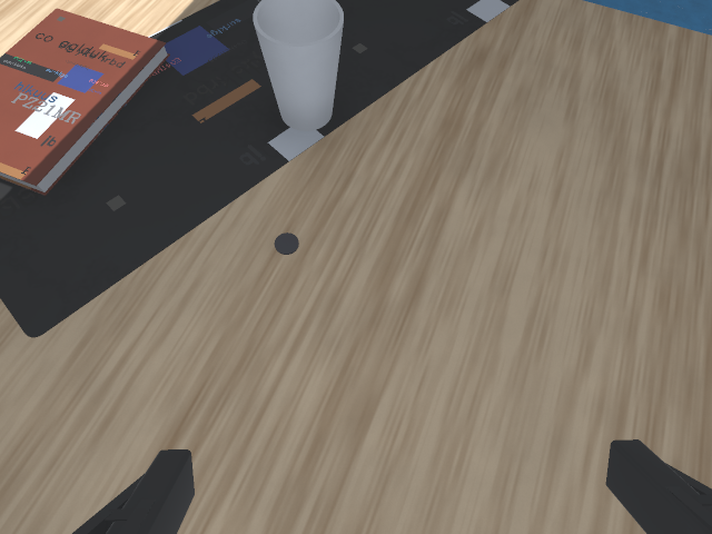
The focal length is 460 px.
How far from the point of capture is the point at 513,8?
0.492 metres

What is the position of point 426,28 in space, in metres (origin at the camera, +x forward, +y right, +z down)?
(0.471, 0.072, -0.242)

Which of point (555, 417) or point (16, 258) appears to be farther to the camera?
point (16, 258)

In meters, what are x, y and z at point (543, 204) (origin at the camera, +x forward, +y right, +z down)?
(0.375, 0.151, -0.051)

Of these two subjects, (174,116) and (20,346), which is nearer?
(20,346)

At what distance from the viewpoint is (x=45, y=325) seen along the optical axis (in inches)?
12.40

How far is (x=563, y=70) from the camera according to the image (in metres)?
0.449

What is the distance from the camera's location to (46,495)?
10.57 inches

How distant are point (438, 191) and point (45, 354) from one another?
1.003 feet

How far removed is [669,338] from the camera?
0.325 meters

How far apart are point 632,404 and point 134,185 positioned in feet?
1.298

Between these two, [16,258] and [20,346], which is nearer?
[20,346]

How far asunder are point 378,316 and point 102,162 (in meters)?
0.259

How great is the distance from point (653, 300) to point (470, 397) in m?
0.159

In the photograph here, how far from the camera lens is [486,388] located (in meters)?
0.305

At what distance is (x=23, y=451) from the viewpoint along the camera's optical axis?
10.98 inches

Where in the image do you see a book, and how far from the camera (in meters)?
(66, 92), 0.396 meters

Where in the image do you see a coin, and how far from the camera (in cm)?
(286, 244), 34.8 cm

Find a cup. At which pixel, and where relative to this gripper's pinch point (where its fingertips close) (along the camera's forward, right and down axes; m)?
[302,63], offset (0.214, -0.051, -0.196)

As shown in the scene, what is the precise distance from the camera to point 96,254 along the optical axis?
341 mm
